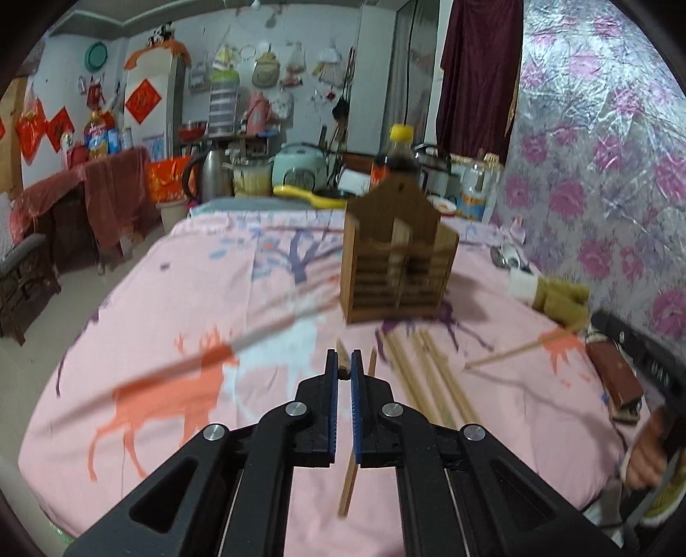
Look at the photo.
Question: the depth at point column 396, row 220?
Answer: about 13.7 in

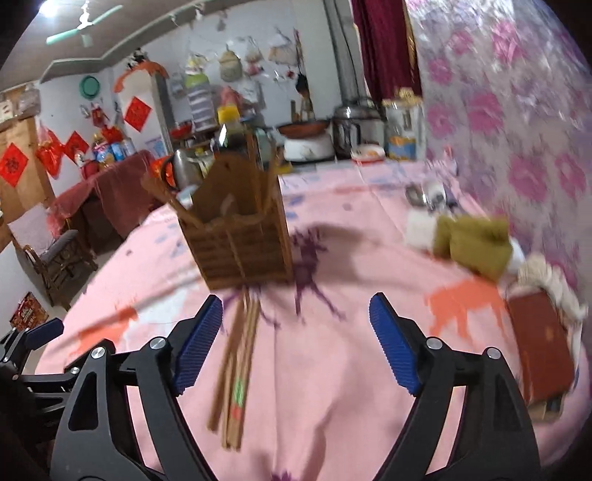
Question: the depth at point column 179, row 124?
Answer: about 71.6 in

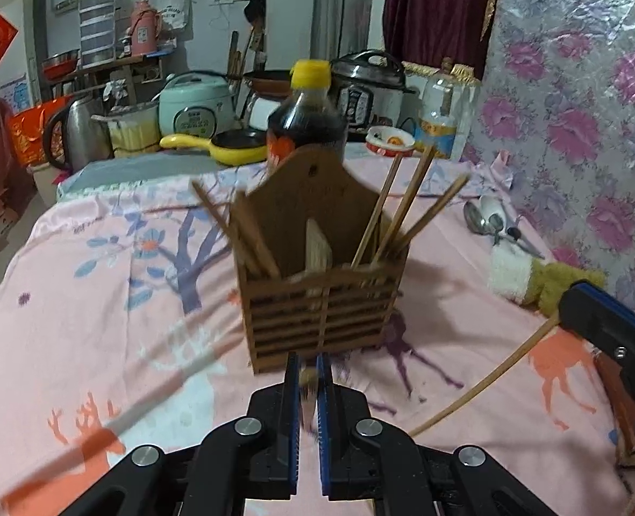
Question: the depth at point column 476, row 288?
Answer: about 16.4 in

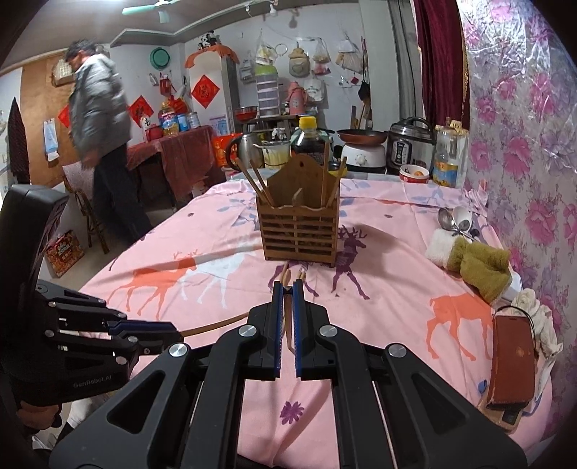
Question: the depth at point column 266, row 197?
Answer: about 15.7 in

